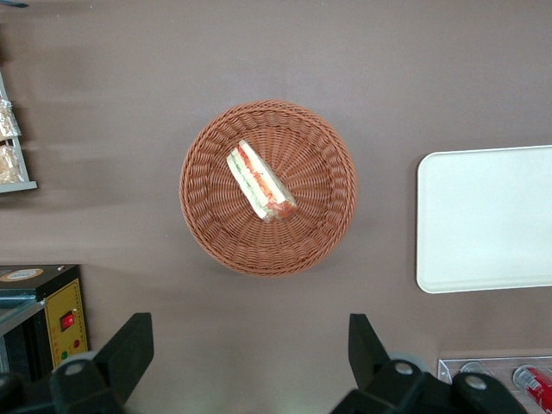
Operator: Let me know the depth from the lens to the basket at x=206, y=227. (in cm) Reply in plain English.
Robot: From the lens, the basket at x=206, y=227 is about 58.5 cm away.
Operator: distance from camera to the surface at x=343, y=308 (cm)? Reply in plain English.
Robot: The depth of the surface at x=343, y=308 is 64.5 cm.
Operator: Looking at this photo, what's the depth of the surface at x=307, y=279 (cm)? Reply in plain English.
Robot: The camera sees the surface at x=307, y=279 at a depth of 63.5 cm.
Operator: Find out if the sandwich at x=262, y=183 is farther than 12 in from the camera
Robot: Yes
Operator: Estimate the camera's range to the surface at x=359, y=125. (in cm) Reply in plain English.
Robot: The camera is separated from the surface at x=359, y=125 by 58.6 cm.
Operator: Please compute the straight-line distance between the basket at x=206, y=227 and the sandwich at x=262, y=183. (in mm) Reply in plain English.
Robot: The distance of the basket at x=206, y=227 from the sandwich at x=262, y=183 is about 149 mm.
